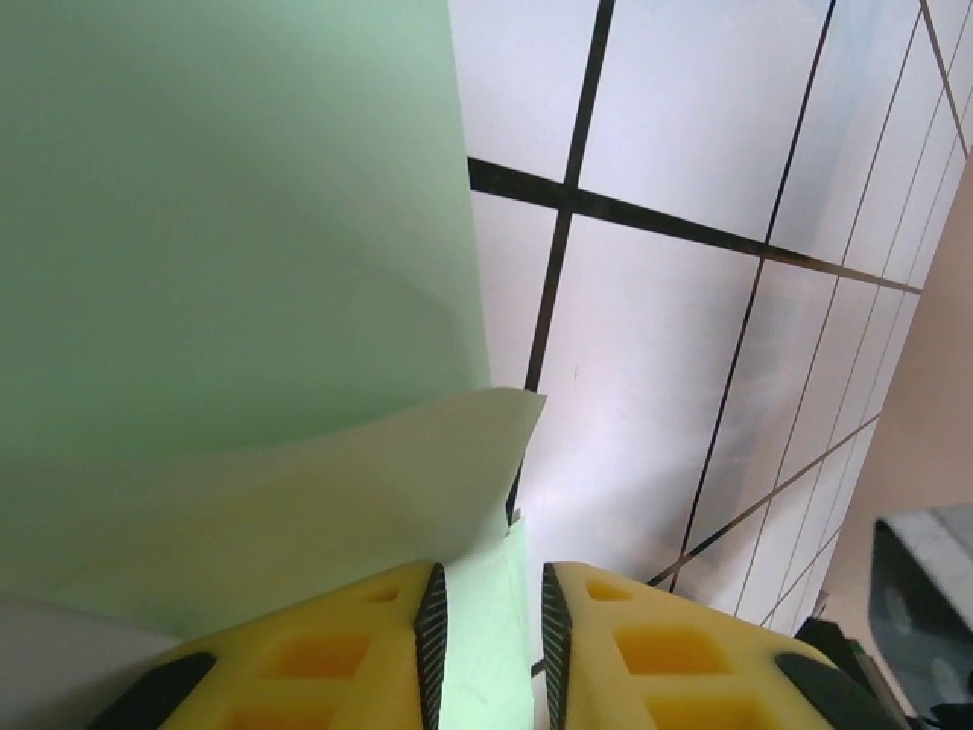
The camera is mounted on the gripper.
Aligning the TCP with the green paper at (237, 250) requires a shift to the left.
